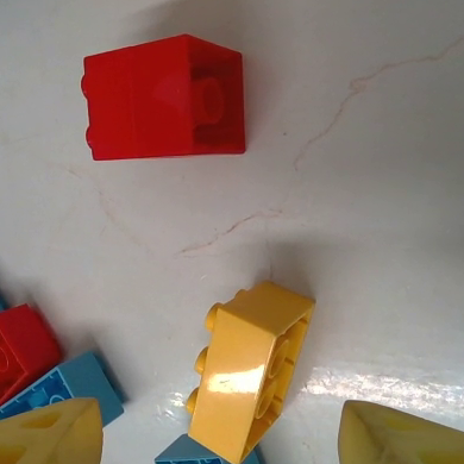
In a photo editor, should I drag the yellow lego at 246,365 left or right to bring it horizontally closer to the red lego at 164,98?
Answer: left
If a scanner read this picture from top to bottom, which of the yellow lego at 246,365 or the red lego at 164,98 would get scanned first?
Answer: the red lego
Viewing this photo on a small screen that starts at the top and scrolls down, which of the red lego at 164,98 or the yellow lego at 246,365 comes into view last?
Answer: the yellow lego
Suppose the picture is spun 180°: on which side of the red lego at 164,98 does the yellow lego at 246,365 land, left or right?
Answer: left
